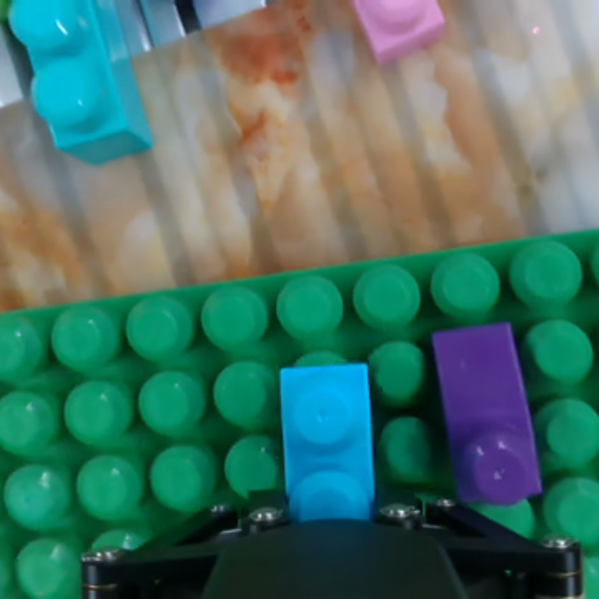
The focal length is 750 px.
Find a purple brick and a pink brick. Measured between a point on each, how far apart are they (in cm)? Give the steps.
Purple brick: pixel (483, 390), depth ≈ 28.7 cm
Pink brick: pixel (401, 27), depth ≈ 31.5 cm
Offset across the image ≈ 15.2 cm
Depth offset = 31.5 − 28.7 = 2.8 cm
Distance = √(offset across the image² + depth offset²) = √(15.2² + 2.8²) = 15.5 cm
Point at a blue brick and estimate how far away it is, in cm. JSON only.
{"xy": [87, 94], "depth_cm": 29.5}
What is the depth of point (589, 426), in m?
0.30
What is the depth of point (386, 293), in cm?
30.2
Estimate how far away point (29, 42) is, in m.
0.30
